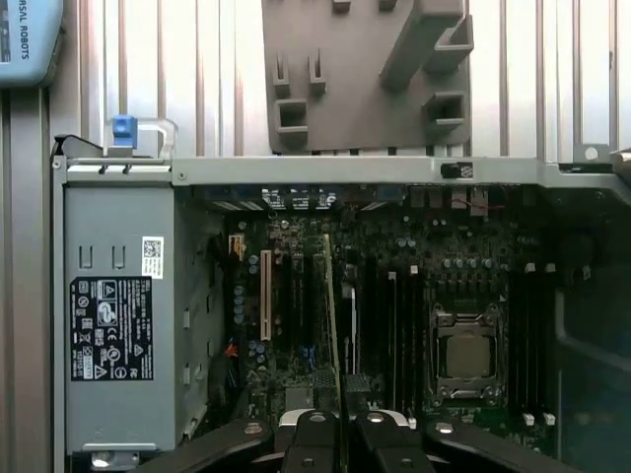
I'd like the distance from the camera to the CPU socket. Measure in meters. 0.383m.
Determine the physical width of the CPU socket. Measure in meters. 0.077m.
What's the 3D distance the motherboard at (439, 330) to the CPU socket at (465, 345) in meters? 0.030m.
